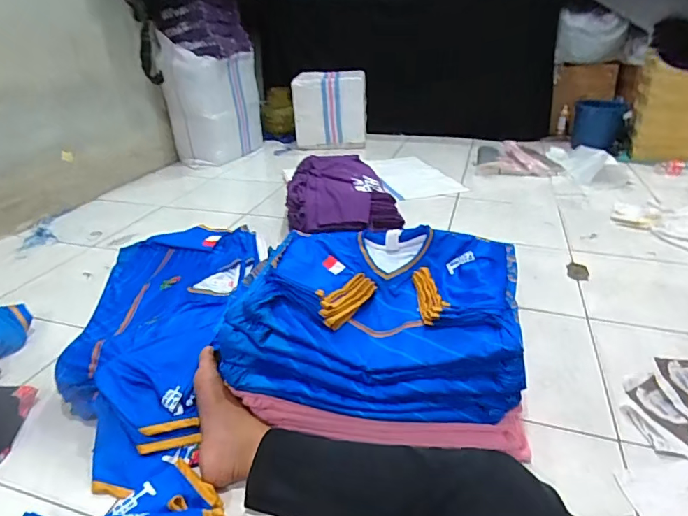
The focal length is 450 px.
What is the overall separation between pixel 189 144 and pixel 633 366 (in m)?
2.467

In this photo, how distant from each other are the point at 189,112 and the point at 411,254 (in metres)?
2.128

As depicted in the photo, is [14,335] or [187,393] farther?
[14,335]

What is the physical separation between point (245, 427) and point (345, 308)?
0.885ft

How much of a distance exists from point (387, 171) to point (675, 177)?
149.7 centimetres

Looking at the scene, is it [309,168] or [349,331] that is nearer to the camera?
[349,331]

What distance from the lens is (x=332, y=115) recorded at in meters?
2.816

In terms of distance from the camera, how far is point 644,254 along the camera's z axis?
1.531 meters

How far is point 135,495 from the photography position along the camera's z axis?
73.8cm

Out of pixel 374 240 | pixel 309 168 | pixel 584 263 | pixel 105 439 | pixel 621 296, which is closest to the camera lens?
pixel 105 439

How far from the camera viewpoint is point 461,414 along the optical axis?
0.739 m

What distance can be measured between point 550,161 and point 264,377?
2.162 metres

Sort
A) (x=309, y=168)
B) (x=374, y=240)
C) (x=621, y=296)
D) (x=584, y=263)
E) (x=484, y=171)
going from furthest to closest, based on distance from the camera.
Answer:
(x=484, y=171) → (x=309, y=168) → (x=584, y=263) → (x=621, y=296) → (x=374, y=240)

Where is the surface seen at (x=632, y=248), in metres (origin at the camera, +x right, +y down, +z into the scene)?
(1.002, -0.033, 1.563)

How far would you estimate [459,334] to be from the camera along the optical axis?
72.7 cm

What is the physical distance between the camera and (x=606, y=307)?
1.245 metres

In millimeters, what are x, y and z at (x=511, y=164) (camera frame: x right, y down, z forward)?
(841, -469, 2261)

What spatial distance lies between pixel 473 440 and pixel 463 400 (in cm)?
10.5

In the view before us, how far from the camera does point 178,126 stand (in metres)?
2.623

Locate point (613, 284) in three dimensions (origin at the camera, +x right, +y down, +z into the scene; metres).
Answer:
(0.822, 0.080, 1.372)

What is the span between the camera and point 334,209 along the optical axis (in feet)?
4.711

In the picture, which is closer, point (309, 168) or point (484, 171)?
point (309, 168)

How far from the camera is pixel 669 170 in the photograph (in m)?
2.371
